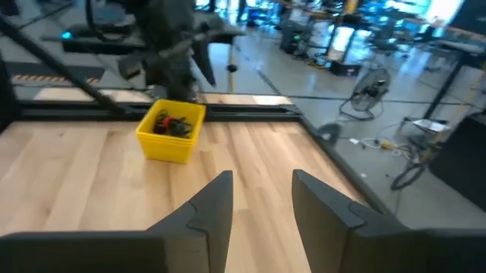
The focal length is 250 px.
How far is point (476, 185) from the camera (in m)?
1.885
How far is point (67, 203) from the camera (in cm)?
39.5
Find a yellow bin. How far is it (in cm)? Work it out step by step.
Pixel: (164, 148)
Opposite edges: (138, 126), (198, 135)
Span in pixels = sqrt((198 - 138)**2 + (135 - 126)**2) = 61 px
True span ~ 12.0 cm
Depth = focal length * true span / span in pixels = 250 * 12.0 / 61 = 49.2 cm
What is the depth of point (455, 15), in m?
2.310
